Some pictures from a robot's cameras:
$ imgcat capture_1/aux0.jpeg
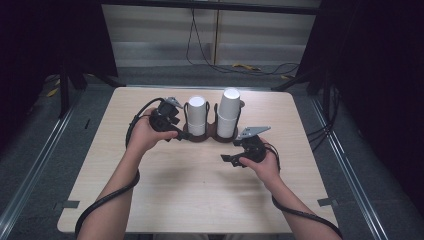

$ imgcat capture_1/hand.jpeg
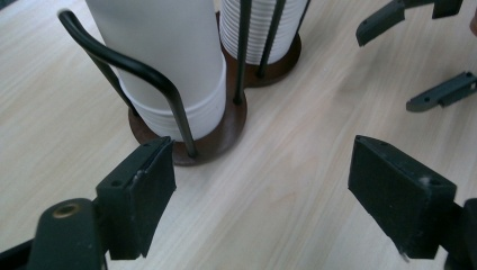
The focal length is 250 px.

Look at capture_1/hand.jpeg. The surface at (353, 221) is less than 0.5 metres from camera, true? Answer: Yes.
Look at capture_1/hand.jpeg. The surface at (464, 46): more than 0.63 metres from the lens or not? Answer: No.
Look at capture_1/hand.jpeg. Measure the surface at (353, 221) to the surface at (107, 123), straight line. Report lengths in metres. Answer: 0.23 metres.
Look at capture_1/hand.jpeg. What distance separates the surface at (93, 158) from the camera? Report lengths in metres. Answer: 0.21 metres.
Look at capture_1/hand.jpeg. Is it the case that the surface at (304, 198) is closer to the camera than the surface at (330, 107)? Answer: Yes.
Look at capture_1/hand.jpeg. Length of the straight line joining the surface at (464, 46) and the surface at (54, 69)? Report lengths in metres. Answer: 0.46 metres.
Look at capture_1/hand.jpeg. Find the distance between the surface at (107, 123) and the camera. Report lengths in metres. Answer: 0.22 metres.
